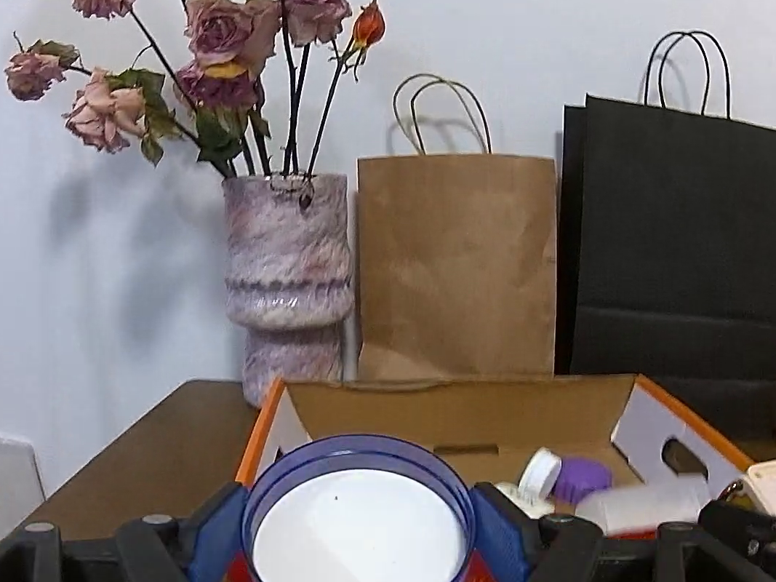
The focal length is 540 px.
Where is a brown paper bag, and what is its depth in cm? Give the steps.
Location: (458, 234)
Endpoints: (358, 227), (555, 227)
Span in pixels = 555 - 358 = 197 px
Physical span ≈ 20.5 cm
Distance = focal length × physical span / span in pixels = 540 × 20.5 / 197 = 56.2 cm
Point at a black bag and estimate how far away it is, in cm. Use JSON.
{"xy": [681, 214], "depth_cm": 43.3}
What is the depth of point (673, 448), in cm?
37.9
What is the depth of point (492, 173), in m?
0.503
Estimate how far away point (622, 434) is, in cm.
45.7
